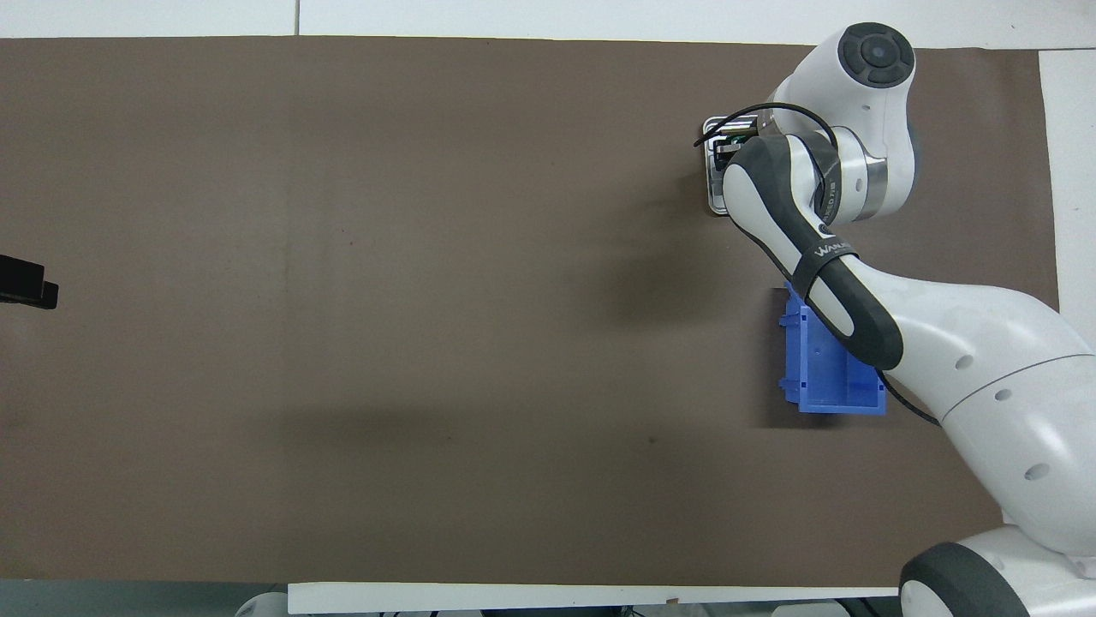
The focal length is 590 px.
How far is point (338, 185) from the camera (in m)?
0.873
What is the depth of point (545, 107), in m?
0.882
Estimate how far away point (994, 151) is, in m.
0.879
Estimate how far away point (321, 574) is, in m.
0.816
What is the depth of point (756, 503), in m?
0.838
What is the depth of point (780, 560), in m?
0.821
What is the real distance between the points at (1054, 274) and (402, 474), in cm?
98.8
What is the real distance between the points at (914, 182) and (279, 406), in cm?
81.9
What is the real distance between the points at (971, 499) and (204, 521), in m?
1.082
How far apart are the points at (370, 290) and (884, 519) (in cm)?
80.4
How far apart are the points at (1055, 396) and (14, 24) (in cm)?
133.6
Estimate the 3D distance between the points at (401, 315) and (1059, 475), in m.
0.725
